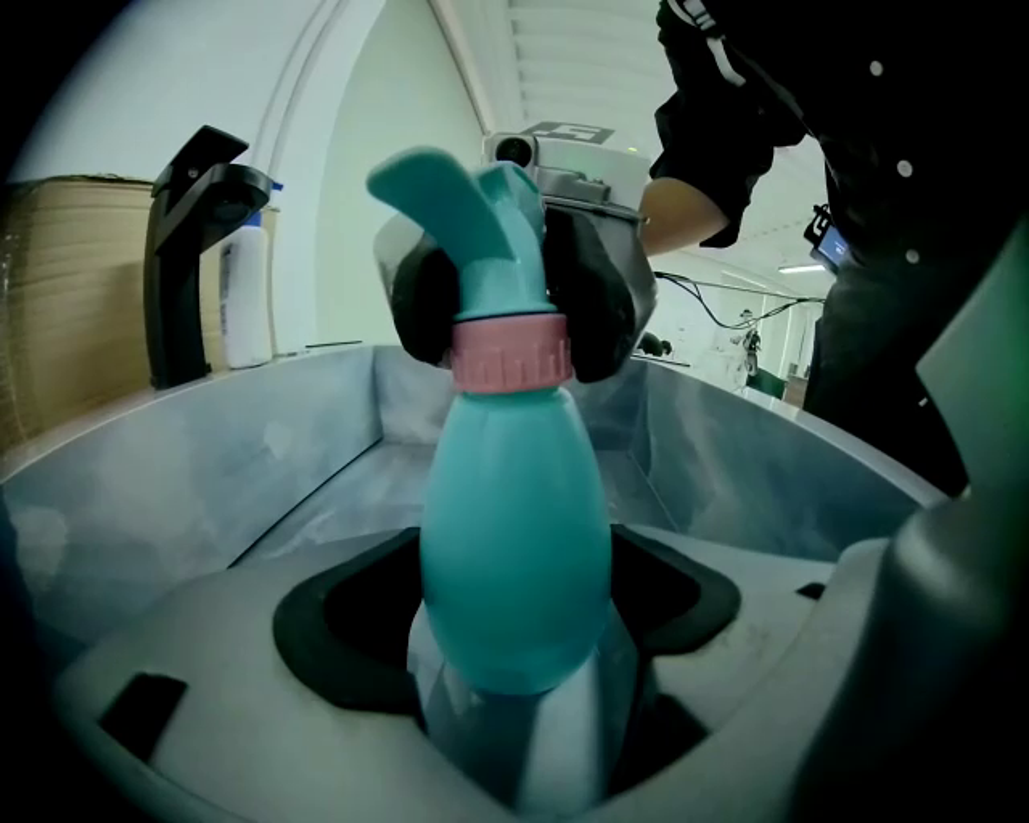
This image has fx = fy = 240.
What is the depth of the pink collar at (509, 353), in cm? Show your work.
Actual span ≈ 1.7 cm
Edge pixels: (506, 317), (514, 391)
Apparent span = √((514 − 506)² + (391 − 317)²) = 74 px
Distance = focal length × actual span / apparent span = 240 × 1.7 / 74 = 5.5 cm
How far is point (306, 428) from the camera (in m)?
0.187
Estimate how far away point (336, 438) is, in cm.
22.9
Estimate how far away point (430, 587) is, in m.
0.065
